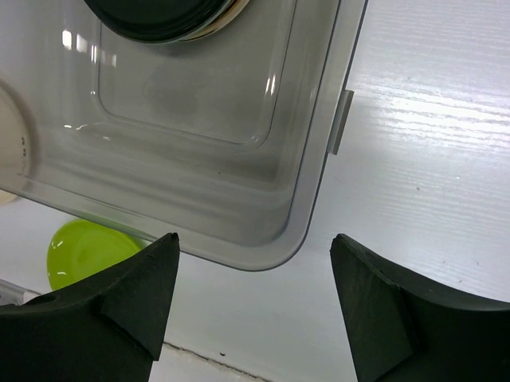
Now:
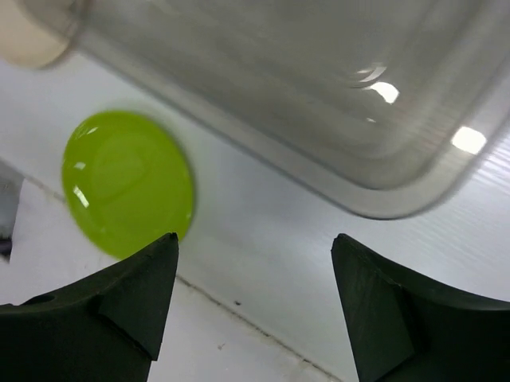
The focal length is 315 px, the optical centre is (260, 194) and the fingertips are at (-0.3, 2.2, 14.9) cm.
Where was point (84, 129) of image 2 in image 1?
[55, 243]
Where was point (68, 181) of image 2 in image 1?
[55, 286]
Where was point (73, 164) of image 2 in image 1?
[56, 273]
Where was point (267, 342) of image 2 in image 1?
out of view
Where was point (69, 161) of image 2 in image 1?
[52, 273]
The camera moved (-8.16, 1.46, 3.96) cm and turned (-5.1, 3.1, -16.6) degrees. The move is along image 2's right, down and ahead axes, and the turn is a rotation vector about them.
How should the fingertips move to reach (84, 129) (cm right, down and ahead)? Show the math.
In image 1: (55, 243)
Lens distortion: small
Corrected for the turn = (55, 243) rotated by (5.1, -3.1, 16.6) degrees = (29, 151)
Disparity in x = 29 − 84 = -55 px
Pixels from centre = 29 − 260 = -231 px
Depth = (focal length × move right − pixels from centre × move ahead) / disparity = (315 × (-8.16) − (-231) × 3.96) / (-55) = (-2570.4 − (-914.76)) / (-55) = -1655.64 / (-55) = 30.1 cm
Right of the camera ≈ -17.0 cm
Down from the camera ≈ -6.4 cm
Offset = (right, down, depth) − fingertips = (-17.0, -6.4, 30.1) − (-0.3, 2.2, 14.9) = (-16.7, -8.6, 15.2) cm
Between the fingers? no
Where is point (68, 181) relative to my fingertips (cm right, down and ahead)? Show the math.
In image 1: (55, 286)
Lens distortion: small
Corrected for the turn = (55, 286) rotated by (5.1, -3.1, 16.6) degrees = (19, 194)
Disparity in x = 19 − 68 = -49 px
Pixels from centre = 19 − 260 = -241 px
Depth = (focal length × move right − pixels from centre × move ahead) / disparity = (315 × (-8.16) − (-241) × 3.96) / (-49) = (-2570.4 − (-954.36)) / (-49) = -1616.04 / (-49) = 33.0 cm
Right of the camera ≈ -20.4 cm
Down from the camera ≈ -1.5 cm
Offset = (right, down, depth) − fingertips = (-20.4, -1.5, 33.0) − (-0.3, 2.2, 14.9) = (-20.1, -3.7, 18.1) cm
Between the fingers? no
